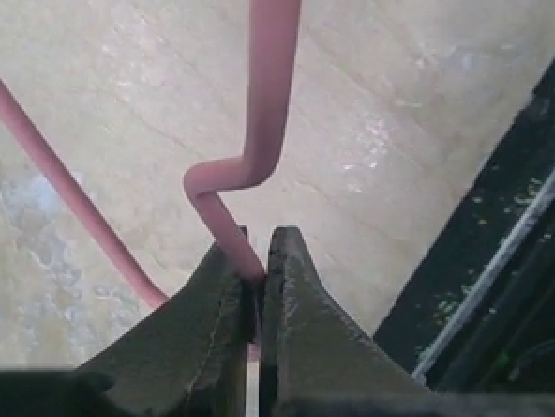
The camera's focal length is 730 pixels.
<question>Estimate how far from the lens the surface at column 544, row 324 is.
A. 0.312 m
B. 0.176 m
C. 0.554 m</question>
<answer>A</answer>
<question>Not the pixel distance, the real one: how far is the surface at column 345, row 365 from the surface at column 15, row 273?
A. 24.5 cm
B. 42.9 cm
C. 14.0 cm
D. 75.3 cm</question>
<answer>A</answer>
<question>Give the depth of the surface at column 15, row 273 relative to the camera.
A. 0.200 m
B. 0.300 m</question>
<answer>B</answer>
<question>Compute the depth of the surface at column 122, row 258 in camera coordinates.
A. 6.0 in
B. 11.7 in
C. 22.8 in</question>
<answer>B</answer>
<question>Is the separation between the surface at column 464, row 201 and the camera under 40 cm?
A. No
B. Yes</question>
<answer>B</answer>
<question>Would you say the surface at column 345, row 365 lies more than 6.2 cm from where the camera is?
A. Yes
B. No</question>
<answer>A</answer>
